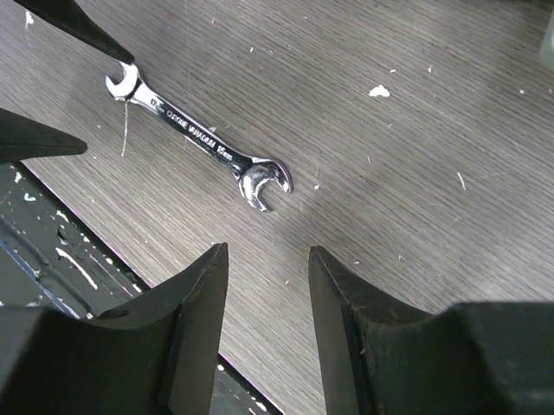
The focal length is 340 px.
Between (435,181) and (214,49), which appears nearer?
(435,181)

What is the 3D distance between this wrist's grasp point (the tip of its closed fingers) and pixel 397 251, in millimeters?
81

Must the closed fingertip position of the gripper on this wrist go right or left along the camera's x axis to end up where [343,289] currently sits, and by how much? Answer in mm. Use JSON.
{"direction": "right", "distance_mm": 22}

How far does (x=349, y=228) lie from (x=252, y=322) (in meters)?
0.086

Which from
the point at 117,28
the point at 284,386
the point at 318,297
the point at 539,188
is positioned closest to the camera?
the point at 318,297

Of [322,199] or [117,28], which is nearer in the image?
[322,199]

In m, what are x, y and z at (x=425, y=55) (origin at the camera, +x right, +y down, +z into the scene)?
(0.081, -0.083, 0.179)

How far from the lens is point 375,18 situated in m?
0.186

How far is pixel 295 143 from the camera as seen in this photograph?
20.4 centimetres

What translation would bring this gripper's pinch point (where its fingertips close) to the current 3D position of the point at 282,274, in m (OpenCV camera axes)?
(0.008, 0.021, 0.060)

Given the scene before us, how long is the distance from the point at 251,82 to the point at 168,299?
0.162 meters

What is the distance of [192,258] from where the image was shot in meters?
0.230

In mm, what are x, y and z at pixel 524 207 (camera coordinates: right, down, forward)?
(126, -2, 168)

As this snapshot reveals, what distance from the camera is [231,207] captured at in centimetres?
21.9

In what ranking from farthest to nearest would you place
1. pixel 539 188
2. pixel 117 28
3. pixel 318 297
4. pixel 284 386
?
pixel 117 28
pixel 284 386
pixel 539 188
pixel 318 297

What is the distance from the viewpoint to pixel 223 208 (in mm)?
221

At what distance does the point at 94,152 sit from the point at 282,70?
0.502 feet

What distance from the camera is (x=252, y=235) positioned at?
0.215 m

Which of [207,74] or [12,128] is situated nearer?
[12,128]

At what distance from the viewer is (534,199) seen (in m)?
0.166

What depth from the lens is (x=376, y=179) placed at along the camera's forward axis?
0.623ft

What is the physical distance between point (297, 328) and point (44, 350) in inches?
7.34

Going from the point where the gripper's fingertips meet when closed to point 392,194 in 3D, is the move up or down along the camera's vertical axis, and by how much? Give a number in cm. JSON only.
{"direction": "up", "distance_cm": 2.7}

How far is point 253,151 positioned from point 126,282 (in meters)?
0.135

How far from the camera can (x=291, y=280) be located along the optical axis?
0.208 m

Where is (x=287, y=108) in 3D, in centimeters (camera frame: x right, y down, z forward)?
(0.9, -6.2, 20.4)

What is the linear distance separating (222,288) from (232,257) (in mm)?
90
